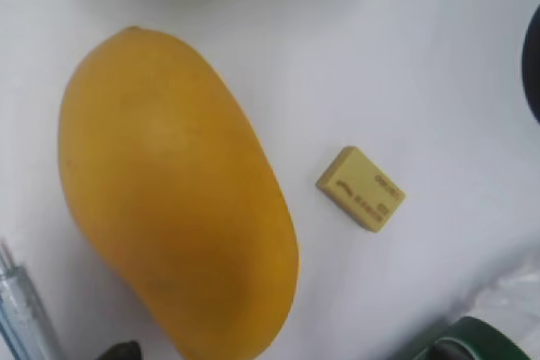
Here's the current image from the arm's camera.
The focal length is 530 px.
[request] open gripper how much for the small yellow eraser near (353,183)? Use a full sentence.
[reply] The breadth of the small yellow eraser near (353,183) is about 0.021 m.
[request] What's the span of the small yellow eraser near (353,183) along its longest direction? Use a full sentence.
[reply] The estimated length of the small yellow eraser near (353,183) is 0.033 m.
